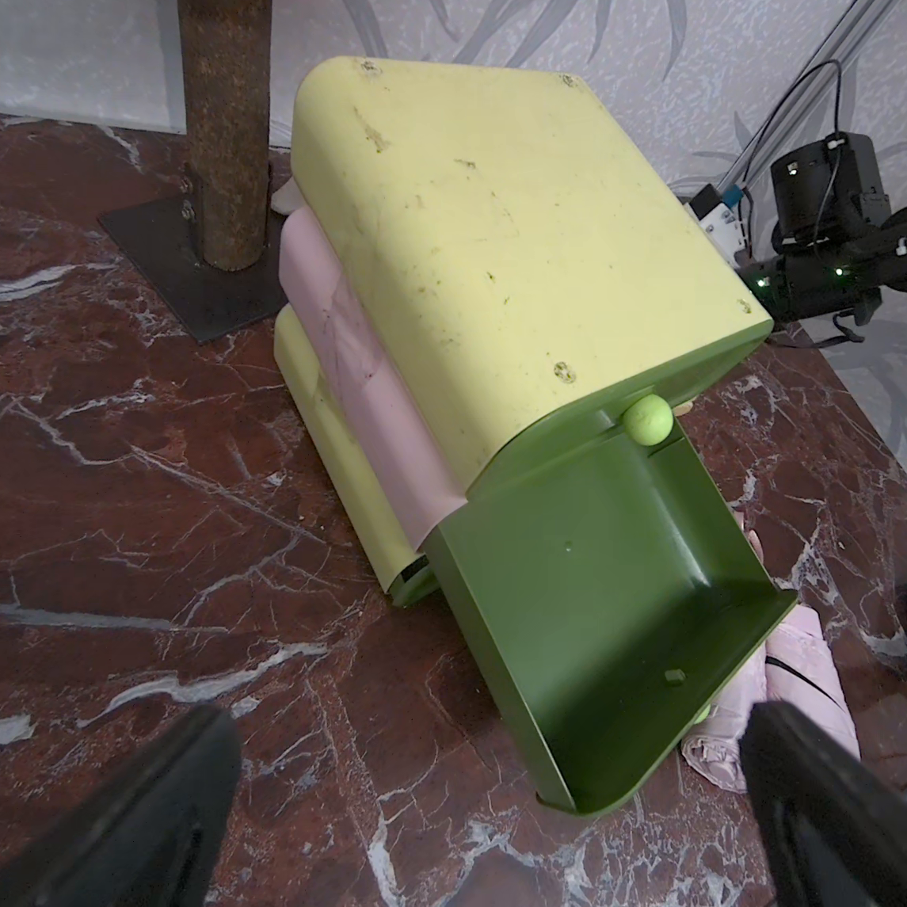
alignment offset from the tool axis to the post @ (x=225, y=121)	17.2 cm to the left, 9.9 cm up
